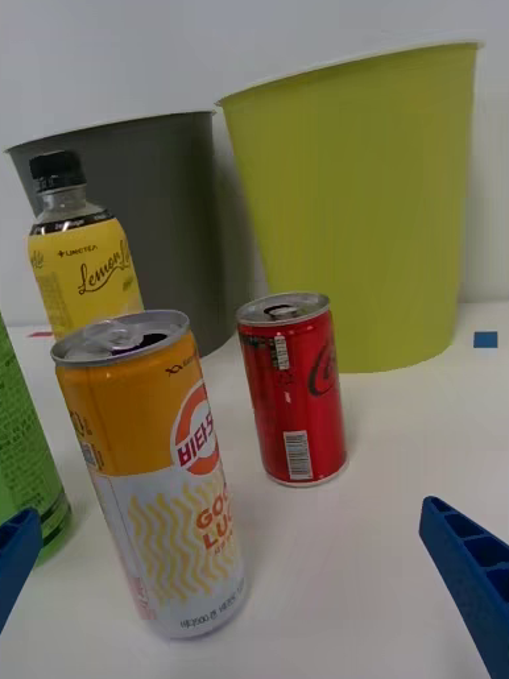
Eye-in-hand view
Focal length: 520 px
Point x=484, y=82 is how far from the camera?
A. 28.6 centimeters
B. 80.9 centimeters
C. 48.1 centimeters
Answer:
C. 48.1 centimeters
depth from camera for point x=103, y=613
A. 23.4 centimeters
B. 38.2 centimeters
Answer:
A. 23.4 centimeters
Out of point x=226, y=648 and point x=404, y=37, which one is the farther away?
A. point x=404, y=37
B. point x=226, y=648
Answer:
A. point x=404, y=37
Between point x=410, y=535 and point x=74, y=9, which is nearer the lens?
A. point x=410, y=535
B. point x=74, y=9
Answer:
A. point x=410, y=535
Guess how far point x=373, y=636 is from the lens.
A. 40.6 centimeters
B. 20.4 centimeters
Answer:
B. 20.4 centimeters
